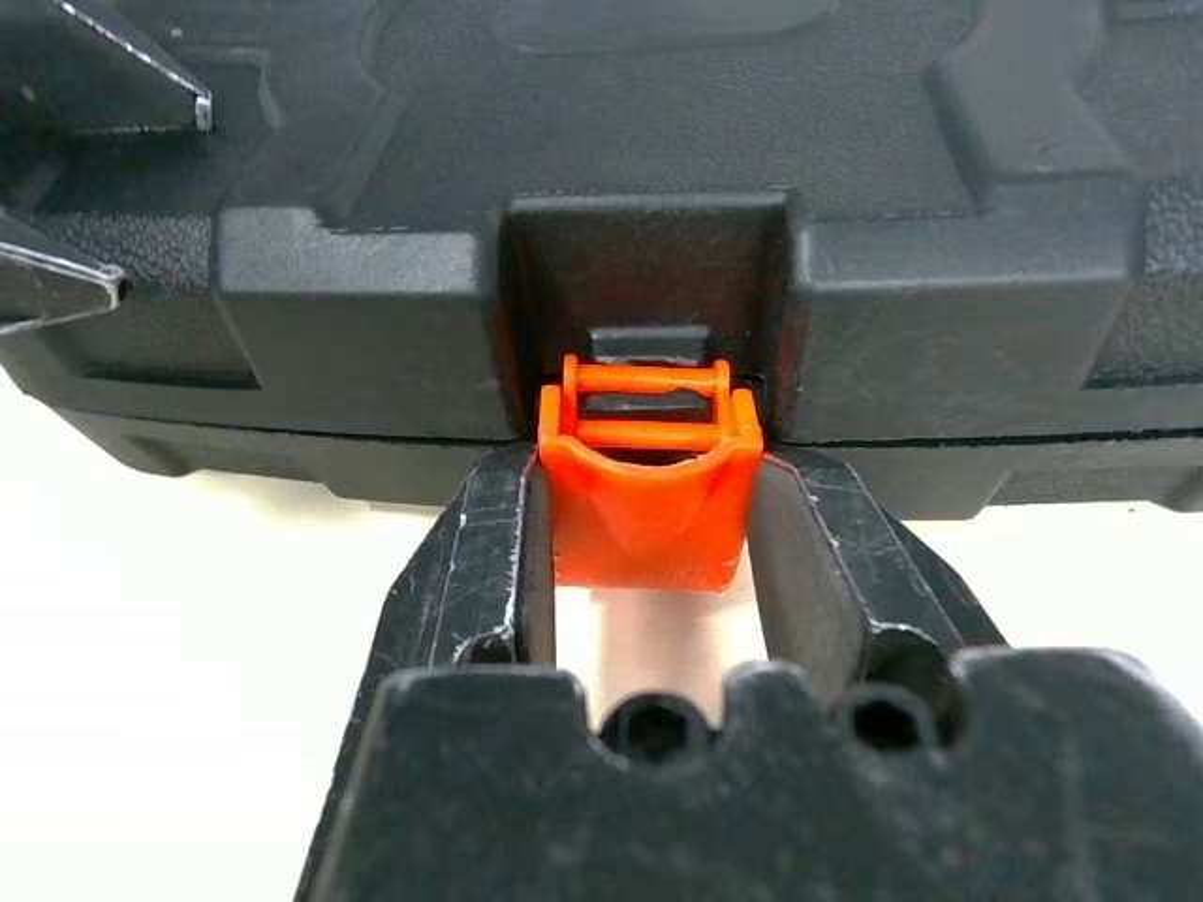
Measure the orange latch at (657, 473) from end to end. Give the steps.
Real size ≈ 2.7 cm
Edges: (544, 469), (754, 477)
Apparent size = √((754 − 544)² + (477 − 469)²) = 210 px
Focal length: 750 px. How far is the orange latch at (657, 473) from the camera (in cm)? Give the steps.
Depth = focal length × real size / apparent size = 750 × 2.7 / 210 = 9.6 cm
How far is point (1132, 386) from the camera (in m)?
0.093
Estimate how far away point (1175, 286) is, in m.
0.081
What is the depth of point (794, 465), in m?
0.090
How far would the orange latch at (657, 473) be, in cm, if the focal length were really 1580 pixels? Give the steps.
Depth = focal length × real size / apparent size = 1580 × 2.7 / 210 = 20.3 cm
